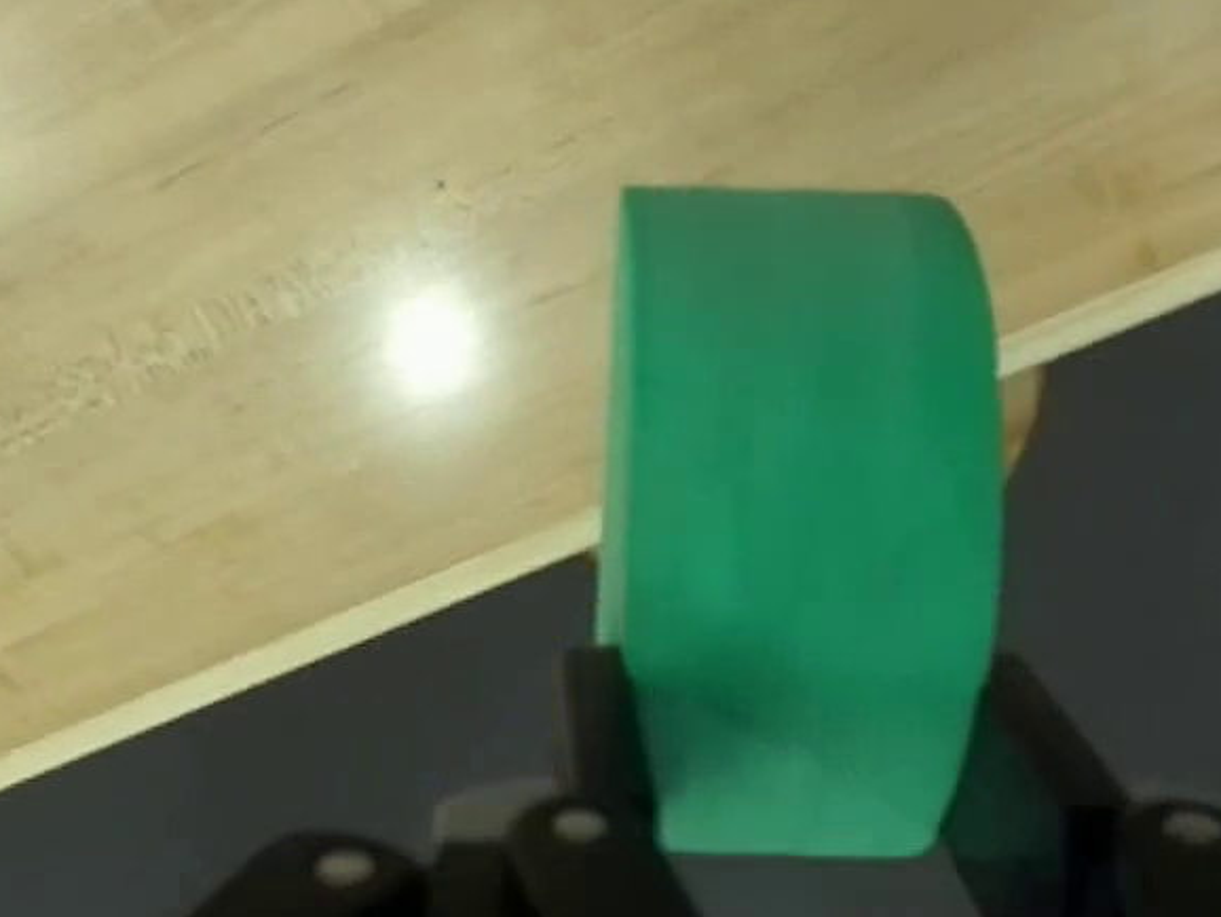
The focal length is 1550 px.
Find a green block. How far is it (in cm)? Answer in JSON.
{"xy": [803, 487], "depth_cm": 15.5}
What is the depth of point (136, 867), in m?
2.363
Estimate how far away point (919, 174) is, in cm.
56.5
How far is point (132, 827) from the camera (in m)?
2.304
